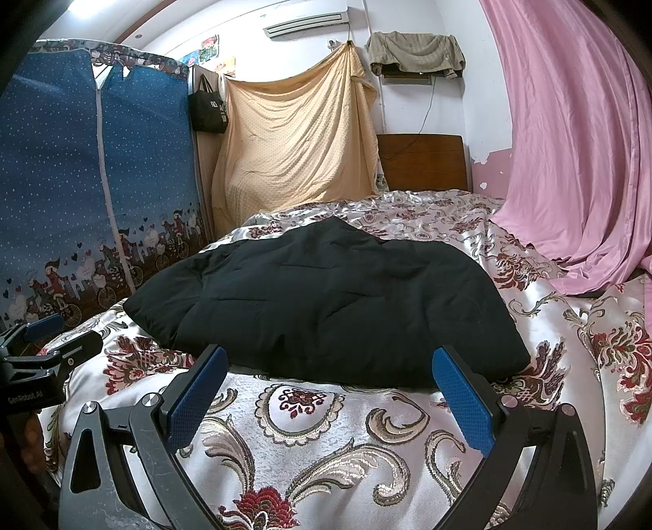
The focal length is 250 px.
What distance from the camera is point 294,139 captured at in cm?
156.6

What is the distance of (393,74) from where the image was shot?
1.49 metres

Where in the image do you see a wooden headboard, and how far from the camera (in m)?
(424, 163), 1.707 m

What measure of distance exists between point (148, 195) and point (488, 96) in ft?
6.74

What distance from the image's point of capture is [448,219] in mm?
956

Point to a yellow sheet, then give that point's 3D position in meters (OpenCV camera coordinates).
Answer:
(298, 151), at (-0.197, -0.841, 1.546)

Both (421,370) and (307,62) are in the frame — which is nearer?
(421,370)

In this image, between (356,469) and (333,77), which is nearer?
(356,469)

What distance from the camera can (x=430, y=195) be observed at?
1.63 meters

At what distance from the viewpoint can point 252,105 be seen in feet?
5.16

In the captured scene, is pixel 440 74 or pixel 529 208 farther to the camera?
pixel 440 74

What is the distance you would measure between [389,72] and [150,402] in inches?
88.55

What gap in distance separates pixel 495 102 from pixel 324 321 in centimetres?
170.7

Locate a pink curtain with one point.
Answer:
[579, 143]

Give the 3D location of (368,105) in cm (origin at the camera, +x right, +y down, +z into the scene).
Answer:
(32.4, -134.5, 163.3)

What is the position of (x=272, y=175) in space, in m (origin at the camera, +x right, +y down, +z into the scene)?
(-0.350, -0.639, 1.493)

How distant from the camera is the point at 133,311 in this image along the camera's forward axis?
0.28 metres

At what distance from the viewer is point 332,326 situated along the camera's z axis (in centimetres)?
24.3

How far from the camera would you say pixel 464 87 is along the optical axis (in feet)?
4.46

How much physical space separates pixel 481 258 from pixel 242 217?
1.39m
